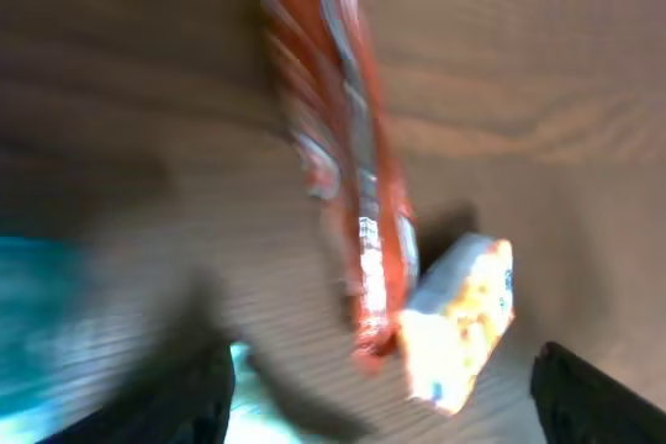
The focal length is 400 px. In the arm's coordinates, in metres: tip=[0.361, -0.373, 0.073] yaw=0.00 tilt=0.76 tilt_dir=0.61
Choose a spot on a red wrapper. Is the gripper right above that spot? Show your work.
Red wrapper: at (354, 185)
Spot straight below the gripper: (257, 300)
Error right in the image ≈ 0.027 m
Error up in the image ≈ 0.044 m
Image right, in the arm's axes = (cos(yaw), sin(yaw)) = (cos(0.00), sin(0.00)) = (1.000, 0.000)
Image up, in the arm's axes = (-sin(yaw), cos(yaw)) = (0.000, 1.000)
Move = error right × image right + error up × image up = 0.027 × (1.000, 0.000) + 0.044 × (0.000, 1.000) = (0.027, 0.044) m
Goal = tip + move = (0.361, -0.373) + (0.027, 0.044) = (0.388, -0.329) m
Distance to move = √(0.027² + 0.044²) = 0.052 m
Lined up (within 0.02 m)? 0.052 ≥ 0.02, so no
